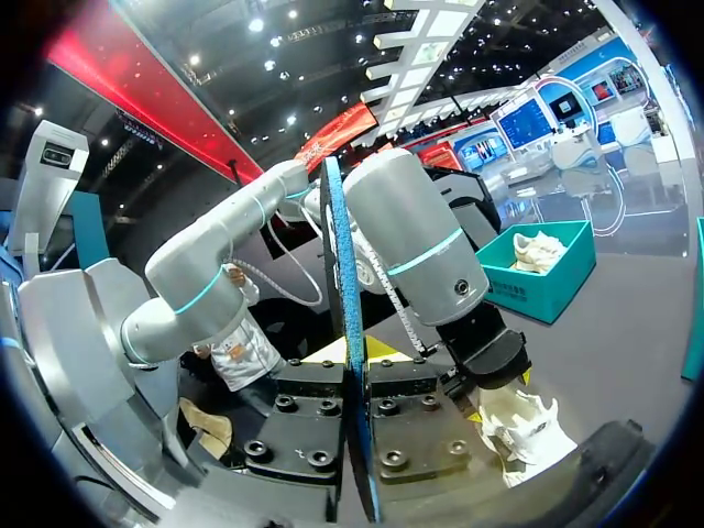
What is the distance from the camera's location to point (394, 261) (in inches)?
8.82

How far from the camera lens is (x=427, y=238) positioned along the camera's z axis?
208 mm

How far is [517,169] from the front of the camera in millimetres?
5242

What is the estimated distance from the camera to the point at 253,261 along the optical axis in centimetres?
263.5

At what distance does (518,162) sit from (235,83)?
7.780 m

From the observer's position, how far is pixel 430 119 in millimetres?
6897

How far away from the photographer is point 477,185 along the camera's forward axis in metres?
2.855

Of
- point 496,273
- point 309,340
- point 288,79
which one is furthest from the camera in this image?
point 288,79

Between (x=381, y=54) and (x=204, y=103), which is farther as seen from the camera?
(x=381, y=54)

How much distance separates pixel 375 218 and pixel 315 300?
8.317 ft

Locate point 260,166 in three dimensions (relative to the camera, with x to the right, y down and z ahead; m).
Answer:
(-3.033, -2.722, 6.550)

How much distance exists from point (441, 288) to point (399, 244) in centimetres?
5.9

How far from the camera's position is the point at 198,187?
547.4cm

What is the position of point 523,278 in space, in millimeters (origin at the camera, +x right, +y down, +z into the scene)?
(400, 62, 455)

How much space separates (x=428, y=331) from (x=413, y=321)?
0.133m

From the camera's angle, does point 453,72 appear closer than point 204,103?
No

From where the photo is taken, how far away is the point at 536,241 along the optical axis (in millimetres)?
588

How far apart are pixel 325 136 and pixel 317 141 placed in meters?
0.266

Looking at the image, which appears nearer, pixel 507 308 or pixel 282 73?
pixel 507 308

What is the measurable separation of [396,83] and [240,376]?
7554 millimetres

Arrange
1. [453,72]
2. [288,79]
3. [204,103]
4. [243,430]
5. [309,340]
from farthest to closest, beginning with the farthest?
[453,72] → [288,79] → [204,103] → [309,340] → [243,430]

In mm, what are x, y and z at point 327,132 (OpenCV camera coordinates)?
(-885, -3634, 6338)

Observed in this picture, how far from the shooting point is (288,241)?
2.714 metres
